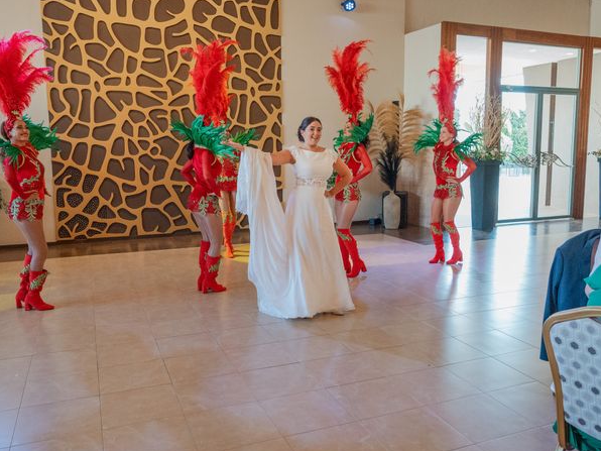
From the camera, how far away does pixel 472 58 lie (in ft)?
29.9

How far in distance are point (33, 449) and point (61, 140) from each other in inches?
235

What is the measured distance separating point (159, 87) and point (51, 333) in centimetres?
481

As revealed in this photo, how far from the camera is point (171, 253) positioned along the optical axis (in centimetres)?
719

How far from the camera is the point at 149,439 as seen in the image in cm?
271

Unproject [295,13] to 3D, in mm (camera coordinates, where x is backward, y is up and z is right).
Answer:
(-8791, 3295, -71)

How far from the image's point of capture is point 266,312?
469cm

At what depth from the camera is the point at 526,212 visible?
10.2 meters

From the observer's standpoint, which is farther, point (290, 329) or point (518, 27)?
point (518, 27)

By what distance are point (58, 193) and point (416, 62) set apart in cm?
588

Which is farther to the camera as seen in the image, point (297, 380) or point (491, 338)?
point (491, 338)

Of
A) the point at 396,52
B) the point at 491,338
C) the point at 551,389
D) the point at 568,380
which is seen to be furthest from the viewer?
the point at 396,52

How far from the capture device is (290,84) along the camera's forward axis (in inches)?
351

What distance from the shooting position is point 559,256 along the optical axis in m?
2.72

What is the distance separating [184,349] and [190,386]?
63 centimetres

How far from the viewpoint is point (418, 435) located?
274cm

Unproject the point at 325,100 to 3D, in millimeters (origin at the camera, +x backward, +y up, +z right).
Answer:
(-9129, 2020, 399)

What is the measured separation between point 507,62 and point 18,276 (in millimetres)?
7997

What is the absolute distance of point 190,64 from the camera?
27.0 feet

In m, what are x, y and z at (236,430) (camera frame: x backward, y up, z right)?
(-2.80, -1.01, -0.32)

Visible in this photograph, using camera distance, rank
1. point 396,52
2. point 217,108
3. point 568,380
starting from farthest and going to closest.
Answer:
point 396,52
point 217,108
point 568,380

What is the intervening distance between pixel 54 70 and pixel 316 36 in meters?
3.89

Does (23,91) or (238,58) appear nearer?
(23,91)
